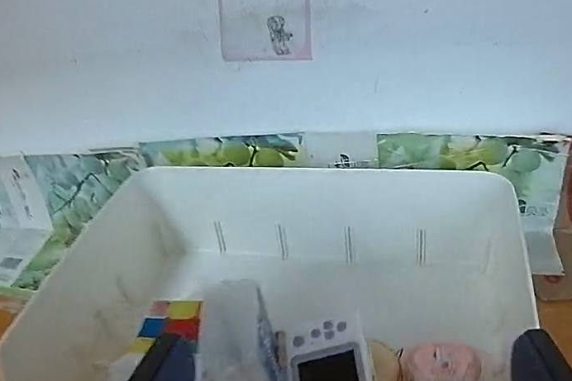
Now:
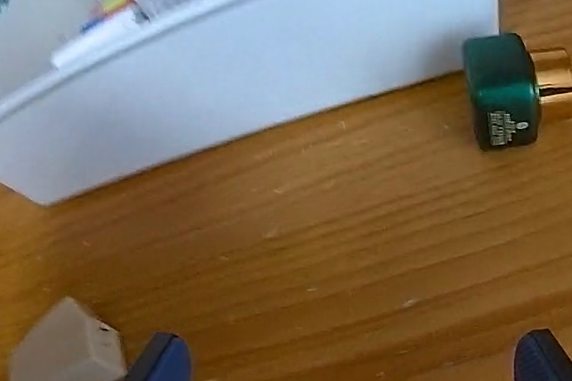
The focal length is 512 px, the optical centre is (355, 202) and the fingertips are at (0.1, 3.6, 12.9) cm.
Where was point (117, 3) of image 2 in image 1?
[184, 315]
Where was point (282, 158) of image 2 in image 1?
out of view
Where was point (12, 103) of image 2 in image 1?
out of view
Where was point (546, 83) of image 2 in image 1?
out of view
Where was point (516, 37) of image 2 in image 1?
out of view
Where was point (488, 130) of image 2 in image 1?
out of view
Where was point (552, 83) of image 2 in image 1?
out of view
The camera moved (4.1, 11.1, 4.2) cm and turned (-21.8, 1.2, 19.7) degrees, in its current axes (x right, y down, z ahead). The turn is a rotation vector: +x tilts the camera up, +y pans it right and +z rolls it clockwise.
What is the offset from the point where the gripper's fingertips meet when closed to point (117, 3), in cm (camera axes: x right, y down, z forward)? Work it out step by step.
Same point in image 1: (184, 315)
Lens distortion: too large to triangulate
Depth ≈ 27.3 cm
Right of the camera ≈ -14.6 cm
Down from the camera ≈ -12.2 cm
Offset = (right, down, depth) − fingertips = (-14.6, -12.2, 27.3) − (0.1, 3.6, 12.9) = (-14.7, -15.8, 14.4) cm
Would closing now pinch that exact spot? no
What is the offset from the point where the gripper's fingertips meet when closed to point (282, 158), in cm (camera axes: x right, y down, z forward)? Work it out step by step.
Same point in image 1: out of view, so can't triangulate
Depth ≈ 23.9 cm
Right of the camera = (x − centre x) × depth ÷ focal length = (282 − 355) × 23.9 ÷ 512 = -3.4 cm
Down from the camera = (y − centre y) × depth ÷ focal length = (158 − 202) × 23.9 ÷ 512 = -2.1 cm
Offset = (right, down, depth) − fingertips = (-3.4, -2.1, 23.9) − (0.1, 3.6, 12.9) = (-3.5, -5.7, 11.0) cm
Would closing now pinch that exact spot? no
